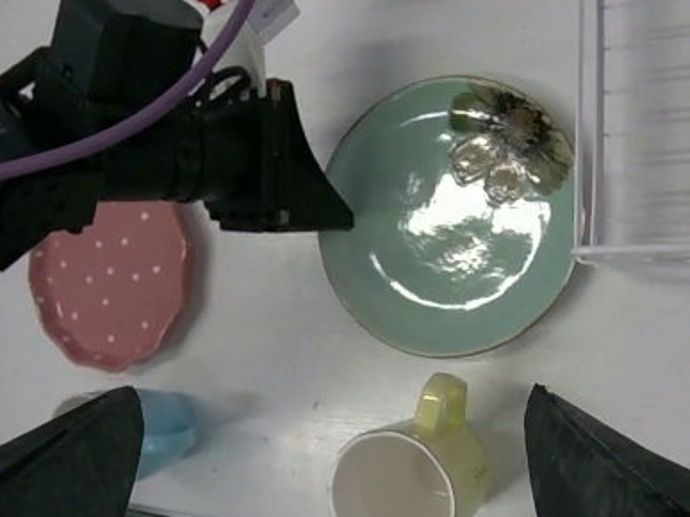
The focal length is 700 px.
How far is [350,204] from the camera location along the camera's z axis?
0.55 m

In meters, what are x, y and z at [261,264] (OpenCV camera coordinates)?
(-0.070, 0.006, 0.593)

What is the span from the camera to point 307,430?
0.56 metres

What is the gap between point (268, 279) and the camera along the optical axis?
1.931 ft

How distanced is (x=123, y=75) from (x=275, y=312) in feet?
0.88

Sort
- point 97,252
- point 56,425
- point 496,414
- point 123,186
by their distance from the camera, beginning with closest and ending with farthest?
point 56,425, point 123,186, point 496,414, point 97,252

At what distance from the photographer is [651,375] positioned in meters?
0.45

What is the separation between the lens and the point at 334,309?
56.0cm

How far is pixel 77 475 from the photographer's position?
0.11 meters

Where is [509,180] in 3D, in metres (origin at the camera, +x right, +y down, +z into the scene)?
(0.116, -0.054, 0.500)

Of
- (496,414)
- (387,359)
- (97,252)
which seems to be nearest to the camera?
(496,414)

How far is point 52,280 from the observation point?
0.69 meters

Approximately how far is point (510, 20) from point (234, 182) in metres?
0.23

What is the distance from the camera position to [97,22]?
0.34 metres

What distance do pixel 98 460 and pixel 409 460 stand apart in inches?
15.44

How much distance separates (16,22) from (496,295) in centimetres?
57.8

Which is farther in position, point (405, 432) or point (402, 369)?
point (402, 369)

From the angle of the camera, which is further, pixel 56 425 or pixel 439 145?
pixel 439 145

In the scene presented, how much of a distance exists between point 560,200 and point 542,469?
1.241 ft

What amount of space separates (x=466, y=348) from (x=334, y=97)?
225mm

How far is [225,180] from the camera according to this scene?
1.465ft

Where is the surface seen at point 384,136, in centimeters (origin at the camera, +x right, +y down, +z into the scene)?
(3.0, -9.2, 54.4)
